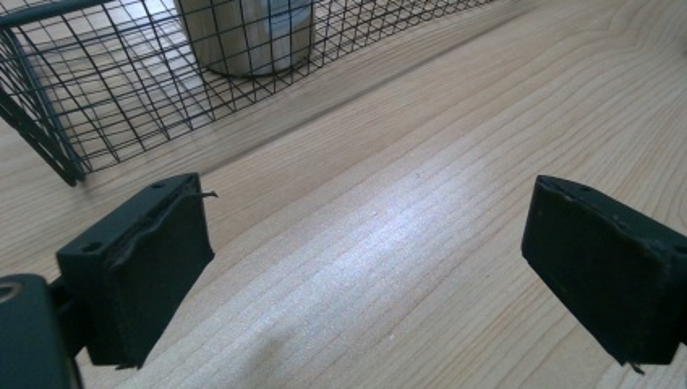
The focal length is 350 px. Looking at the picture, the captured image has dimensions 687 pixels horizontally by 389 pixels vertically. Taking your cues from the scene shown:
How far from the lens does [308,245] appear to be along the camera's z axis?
0.164m

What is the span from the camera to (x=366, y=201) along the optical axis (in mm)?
179

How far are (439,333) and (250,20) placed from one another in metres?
0.186

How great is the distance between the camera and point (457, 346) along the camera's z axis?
142mm

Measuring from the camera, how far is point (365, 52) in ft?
0.826

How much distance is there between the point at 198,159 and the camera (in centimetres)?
18.9

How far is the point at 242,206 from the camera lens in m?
0.174

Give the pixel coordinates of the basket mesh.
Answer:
(99, 98)

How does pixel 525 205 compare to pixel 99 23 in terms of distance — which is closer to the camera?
pixel 525 205

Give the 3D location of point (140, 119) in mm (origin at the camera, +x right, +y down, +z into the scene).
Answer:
(-117, -43, 203)

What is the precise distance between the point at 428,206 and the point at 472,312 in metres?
0.054

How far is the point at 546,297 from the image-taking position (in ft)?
0.509

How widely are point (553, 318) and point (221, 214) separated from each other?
0.158 m

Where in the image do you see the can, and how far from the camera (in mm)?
(247, 33), 199 mm

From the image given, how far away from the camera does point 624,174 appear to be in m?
0.199

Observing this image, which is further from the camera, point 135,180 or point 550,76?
point 550,76

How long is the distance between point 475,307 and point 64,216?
0.639 ft

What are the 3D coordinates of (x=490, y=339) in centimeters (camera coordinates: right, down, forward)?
(6.1, 6.0, 14.4)
